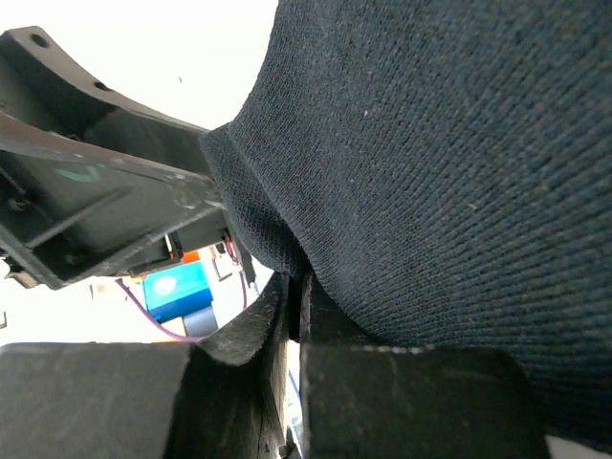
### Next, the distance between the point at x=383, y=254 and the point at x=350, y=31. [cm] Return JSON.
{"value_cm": 4.6}

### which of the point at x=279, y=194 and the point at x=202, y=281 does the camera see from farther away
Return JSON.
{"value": "point at x=202, y=281"}

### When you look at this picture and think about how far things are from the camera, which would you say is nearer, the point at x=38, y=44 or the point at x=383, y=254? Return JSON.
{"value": "point at x=383, y=254"}

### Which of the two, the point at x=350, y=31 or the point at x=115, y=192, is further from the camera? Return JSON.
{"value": "point at x=115, y=192"}

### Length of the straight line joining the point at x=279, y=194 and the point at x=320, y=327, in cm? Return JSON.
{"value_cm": 4.2}

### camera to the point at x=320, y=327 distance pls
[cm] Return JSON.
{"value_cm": 8.4}

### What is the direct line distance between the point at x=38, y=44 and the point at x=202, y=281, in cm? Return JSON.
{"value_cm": 224.2}

